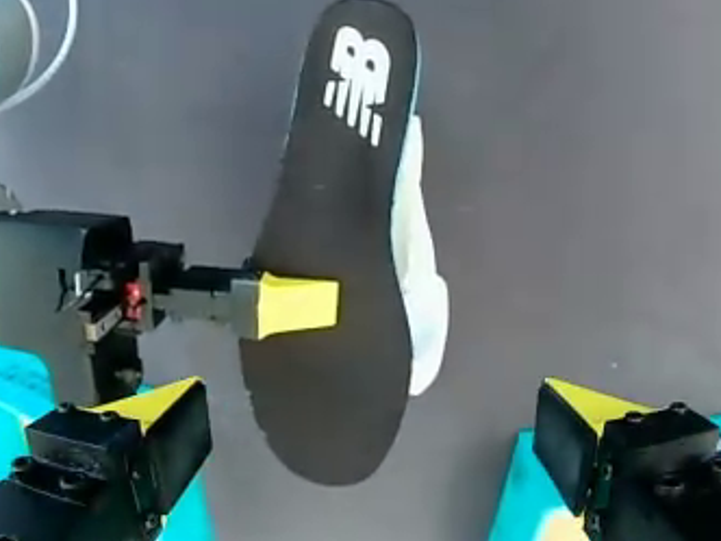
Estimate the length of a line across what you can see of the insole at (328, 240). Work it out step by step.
Physical span ≈ 6.5 cm
Endpoints: (256, 239), (391, 241)
Apparent span = √((391 - 256)² + (241 - 239)²) = 135 px
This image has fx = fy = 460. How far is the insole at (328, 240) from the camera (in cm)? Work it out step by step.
Distance from the camera = focal length × physical span / apparent span = 460 × 6.5 / 135 = 22.1 cm
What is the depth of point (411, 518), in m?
0.51
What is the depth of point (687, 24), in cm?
41.1
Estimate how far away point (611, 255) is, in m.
0.45
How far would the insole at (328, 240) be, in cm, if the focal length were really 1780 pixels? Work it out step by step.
Distance from the camera = focal length × physical span / apparent span = 1780 × 6.5 / 135 = 85.7 cm
